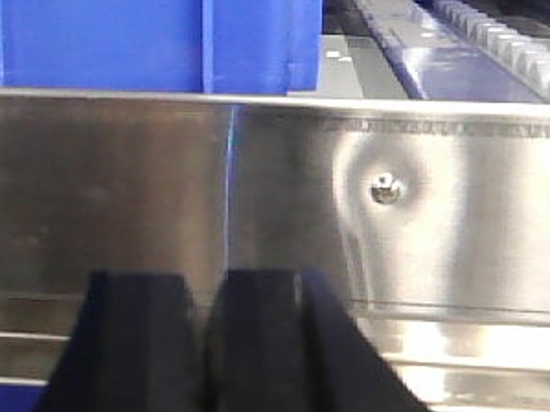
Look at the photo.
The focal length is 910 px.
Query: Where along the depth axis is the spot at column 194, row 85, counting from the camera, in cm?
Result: Close to 28.6 cm.
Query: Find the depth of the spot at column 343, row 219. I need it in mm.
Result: I'd say 273 mm.
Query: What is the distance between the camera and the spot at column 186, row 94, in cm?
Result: The spot at column 186, row 94 sits about 26.4 cm away.
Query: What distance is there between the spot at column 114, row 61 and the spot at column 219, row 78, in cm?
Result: About 3.4 cm.
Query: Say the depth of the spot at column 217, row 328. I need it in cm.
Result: 10.3 cm from the camera.
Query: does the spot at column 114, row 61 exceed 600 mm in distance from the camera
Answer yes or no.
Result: No
